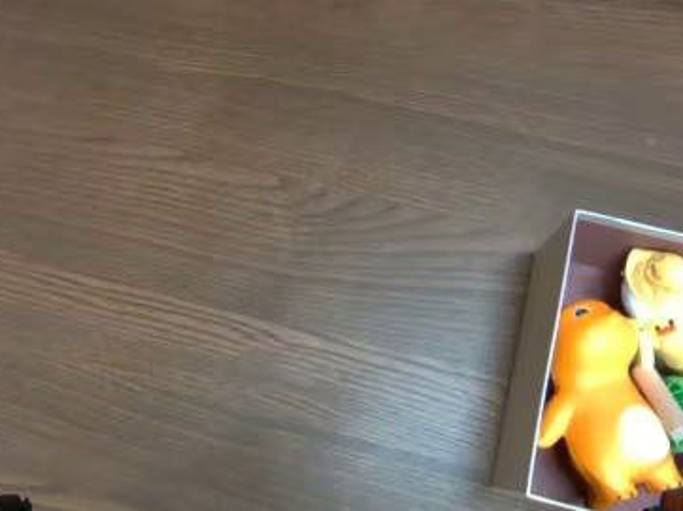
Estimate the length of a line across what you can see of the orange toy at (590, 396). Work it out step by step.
Actual size: about 13.0 cm
Edges: (564, 310), (622, 500)
Apparent size = sqrt((622 - 564)^2 + (500 - 310)^2) = 199 px
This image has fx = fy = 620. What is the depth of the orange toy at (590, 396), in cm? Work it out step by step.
Distance from the camera = focal length * actual size / apparent size = 620 * 13.0 / 199 = 40.5 cm
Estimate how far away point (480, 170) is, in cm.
51.6
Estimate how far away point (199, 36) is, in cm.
54.8
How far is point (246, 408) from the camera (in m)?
0.47
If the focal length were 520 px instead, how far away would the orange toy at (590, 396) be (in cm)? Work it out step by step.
Distance from the camera = focal length * actual size / apparent size = 520 * 13.0 / 199 = 34.0 cm
